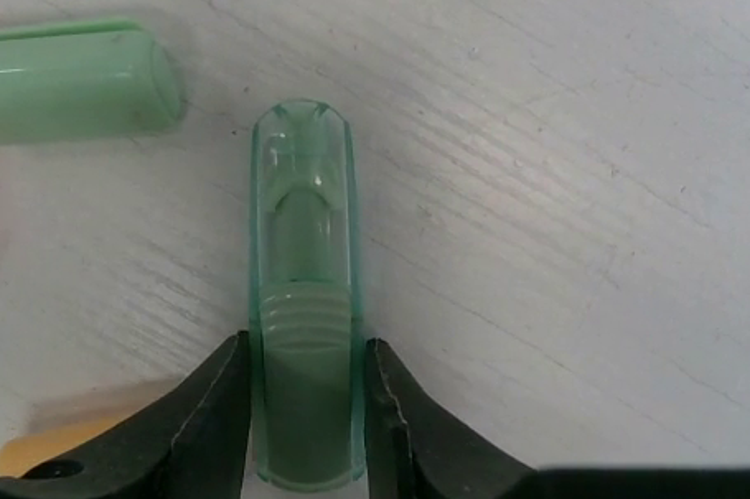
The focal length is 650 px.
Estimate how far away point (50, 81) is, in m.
0.12
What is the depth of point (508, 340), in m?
0.15
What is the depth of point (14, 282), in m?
0.14
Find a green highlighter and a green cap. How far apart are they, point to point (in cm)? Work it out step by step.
Green highlighter: pixel (300, 241), depth ≈ 13.2 cm
Green cap: pixel (58, 78), depth ≈ 11.7 cm
Difference across the image ≈ 5.2 cm
Depth difference = 13.2 - 11.7 = 1.5 cm
Total distance = sqrt(difference across the image^2 + depth difference^2) = sqrt(5.2^2 + 1.5^2) = 5.4 cm
